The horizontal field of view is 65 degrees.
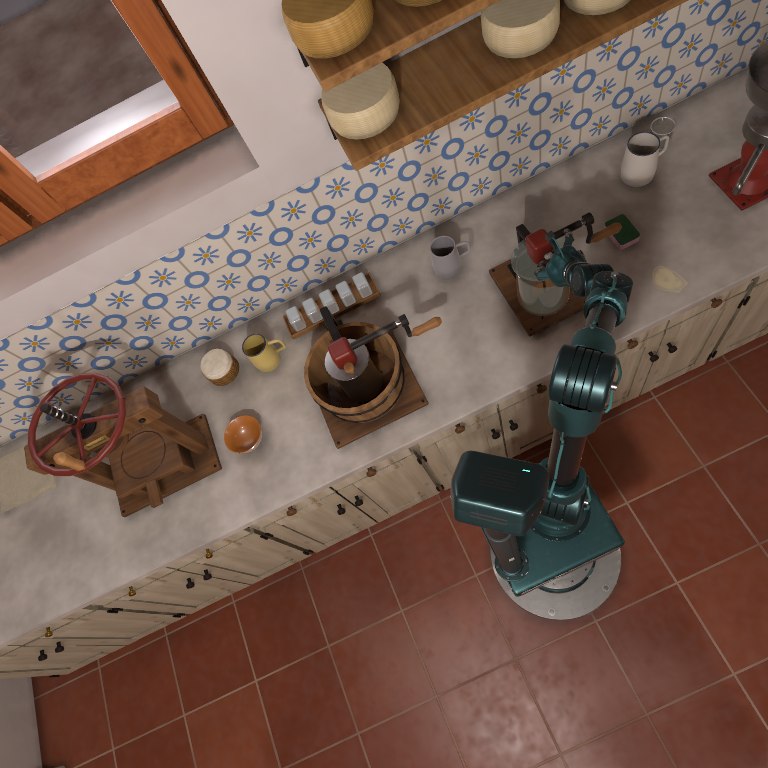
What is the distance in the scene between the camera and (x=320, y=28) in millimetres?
1105

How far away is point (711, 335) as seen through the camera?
6.910 feet

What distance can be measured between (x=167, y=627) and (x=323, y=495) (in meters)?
1.208

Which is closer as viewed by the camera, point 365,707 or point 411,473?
point 411,473

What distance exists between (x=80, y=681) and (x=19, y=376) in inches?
59.27

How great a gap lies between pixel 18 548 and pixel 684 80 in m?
2.558

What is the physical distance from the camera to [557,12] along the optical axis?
1293 millimetres

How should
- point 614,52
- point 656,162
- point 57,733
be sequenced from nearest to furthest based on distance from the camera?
point 614,52, point 656,162, point 57,733

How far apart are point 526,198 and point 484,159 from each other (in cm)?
21.7

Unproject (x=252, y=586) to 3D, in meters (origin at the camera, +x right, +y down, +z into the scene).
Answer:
(-0.558, 0.859, 2.569)

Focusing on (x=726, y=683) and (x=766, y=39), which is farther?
(x=726, y=683)

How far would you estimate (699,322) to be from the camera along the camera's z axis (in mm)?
1970

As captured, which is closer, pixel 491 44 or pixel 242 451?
pixel 491 44

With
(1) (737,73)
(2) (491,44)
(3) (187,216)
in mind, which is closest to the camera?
(2) (491,44)

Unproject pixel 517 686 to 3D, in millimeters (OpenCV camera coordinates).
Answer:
(484, 1098, 2199)

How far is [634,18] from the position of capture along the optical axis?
51.80 inches

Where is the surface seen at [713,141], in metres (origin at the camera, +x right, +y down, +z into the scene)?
(1.027, -0.756, 1.889)

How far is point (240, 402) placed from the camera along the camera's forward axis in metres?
1.924

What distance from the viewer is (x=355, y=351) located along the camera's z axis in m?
1.675

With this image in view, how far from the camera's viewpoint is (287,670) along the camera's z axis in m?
2.406

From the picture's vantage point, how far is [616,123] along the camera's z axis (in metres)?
1.945

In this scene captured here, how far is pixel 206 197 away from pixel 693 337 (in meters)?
1.632

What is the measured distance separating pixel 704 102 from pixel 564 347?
139.2 cm
